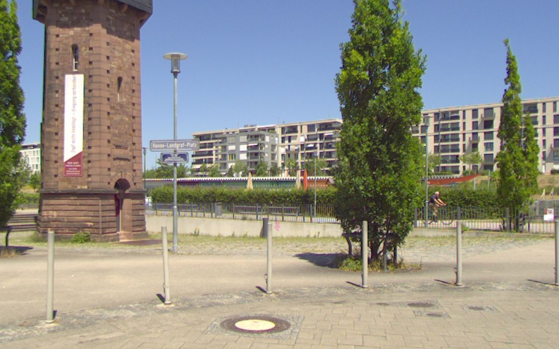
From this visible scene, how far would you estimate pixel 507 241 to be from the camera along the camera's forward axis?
16.9 metres

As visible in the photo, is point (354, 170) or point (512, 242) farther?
point (512, 242)

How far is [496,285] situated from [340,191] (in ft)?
10.0

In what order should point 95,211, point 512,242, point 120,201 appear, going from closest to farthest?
1. point 512,242
2. point 95,211
3. point 120,201

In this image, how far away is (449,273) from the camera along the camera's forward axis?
9.18 m

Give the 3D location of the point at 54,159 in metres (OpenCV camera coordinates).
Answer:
(-11.53, -0.77, 25.47)

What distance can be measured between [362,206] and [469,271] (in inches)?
83.2

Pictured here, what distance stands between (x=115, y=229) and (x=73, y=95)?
6944 millimetres

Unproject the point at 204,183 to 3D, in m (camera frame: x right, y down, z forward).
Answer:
(-8.62, 1.02, 58.34)

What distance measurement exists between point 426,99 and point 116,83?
67.4 feet

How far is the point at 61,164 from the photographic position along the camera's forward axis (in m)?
25.5

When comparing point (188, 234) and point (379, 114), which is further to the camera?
point (188, 234)

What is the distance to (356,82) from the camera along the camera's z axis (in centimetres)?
1024

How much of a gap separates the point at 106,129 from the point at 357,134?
1914 cm

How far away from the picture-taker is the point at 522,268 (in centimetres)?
1010

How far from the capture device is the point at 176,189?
52502 mm

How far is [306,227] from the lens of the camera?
25.7 metres

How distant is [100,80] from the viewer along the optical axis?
2566 centimetres

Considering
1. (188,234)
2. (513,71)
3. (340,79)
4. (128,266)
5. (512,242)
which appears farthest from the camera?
(188,234)

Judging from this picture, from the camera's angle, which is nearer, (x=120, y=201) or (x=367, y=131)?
(x=367, y=131)

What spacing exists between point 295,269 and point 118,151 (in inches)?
766

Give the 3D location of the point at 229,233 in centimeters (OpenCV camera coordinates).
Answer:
(-282, 318, 2886)

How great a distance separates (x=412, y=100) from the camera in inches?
388
